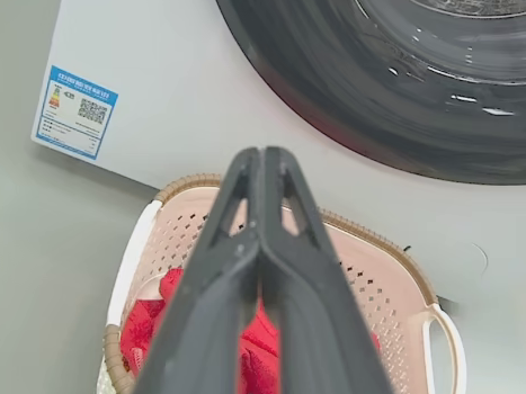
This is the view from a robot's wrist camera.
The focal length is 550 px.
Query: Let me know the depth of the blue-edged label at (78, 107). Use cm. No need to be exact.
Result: It's roughly 57 centimeters from the lens.
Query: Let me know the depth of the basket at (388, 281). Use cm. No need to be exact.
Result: It's roughly 57 centimeters from the lens.
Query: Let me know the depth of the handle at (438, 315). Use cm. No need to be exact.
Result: It's roughly 53 centimeters from the lens.
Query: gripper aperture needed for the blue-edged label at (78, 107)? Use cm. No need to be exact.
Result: My estimate is 7 centimeters.
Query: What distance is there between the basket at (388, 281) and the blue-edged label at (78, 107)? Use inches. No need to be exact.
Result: My estimate is 15 inches.
